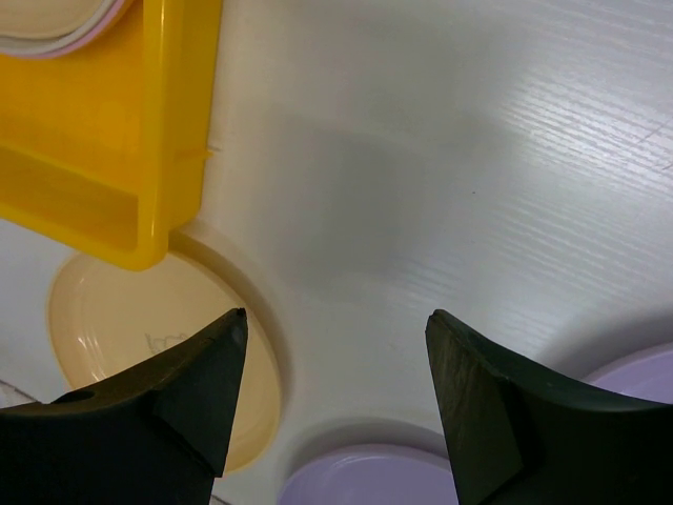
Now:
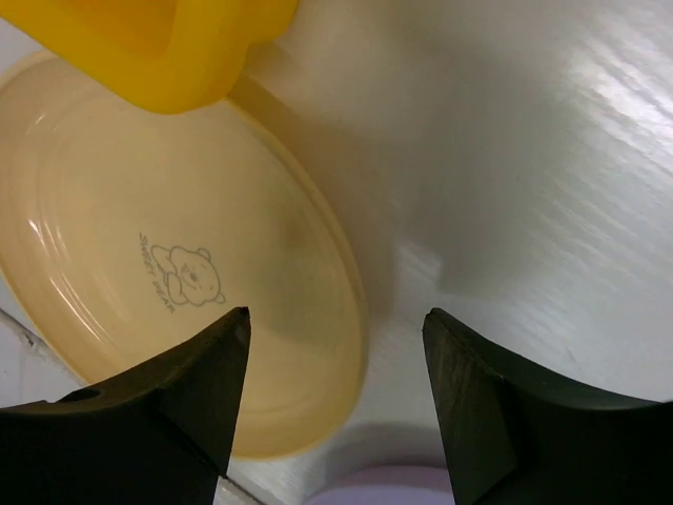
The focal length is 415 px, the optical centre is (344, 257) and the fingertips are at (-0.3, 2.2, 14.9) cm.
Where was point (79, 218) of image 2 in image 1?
[108, 330]
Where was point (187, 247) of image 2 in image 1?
[174, 335]
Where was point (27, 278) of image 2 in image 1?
[79, 376]
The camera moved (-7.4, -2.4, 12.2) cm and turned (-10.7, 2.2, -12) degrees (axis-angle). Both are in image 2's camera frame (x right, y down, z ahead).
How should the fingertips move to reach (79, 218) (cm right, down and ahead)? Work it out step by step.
Same point in image 1: (108, 330)
Lens distortion: small, but the shift is too small to rely on once the turn is undone
Depth by eye ≈ 20.2 cm
Right of the camera ≈ -13.1 cm
Down from the camera ≈ -1.9 cm
From the fingertips = (right, down, depth) − fingertips = (-13.1, -1.9, 20.2) − (-0.3, 2.2, 14.9) = (-12.8, -4.1, 5.3) cm
Is that point where the fingertips would close? no
